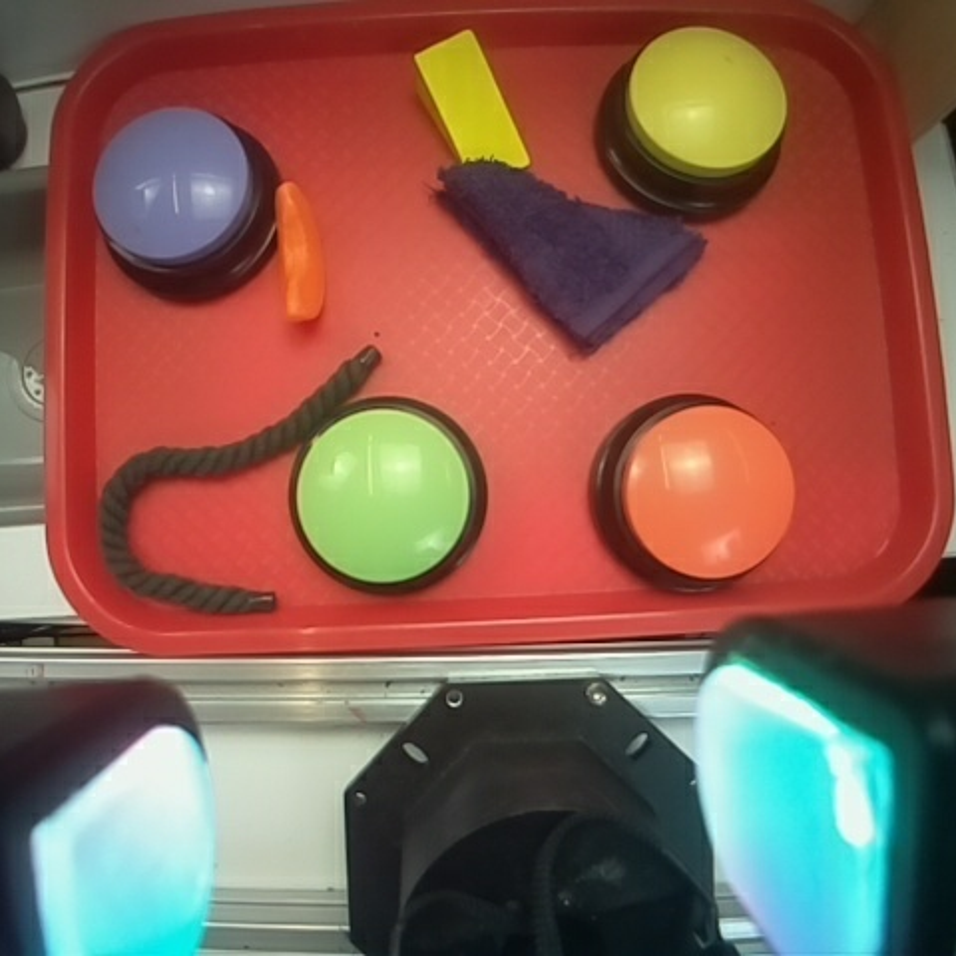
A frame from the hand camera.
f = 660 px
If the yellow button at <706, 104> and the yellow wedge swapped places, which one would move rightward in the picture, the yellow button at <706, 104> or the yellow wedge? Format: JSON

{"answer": "the yellow wedge"}

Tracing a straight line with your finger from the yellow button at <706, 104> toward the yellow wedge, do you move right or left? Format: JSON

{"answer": "left"}

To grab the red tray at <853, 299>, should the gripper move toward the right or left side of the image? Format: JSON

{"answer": "right"}

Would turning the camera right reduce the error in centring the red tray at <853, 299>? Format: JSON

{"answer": "yes"}

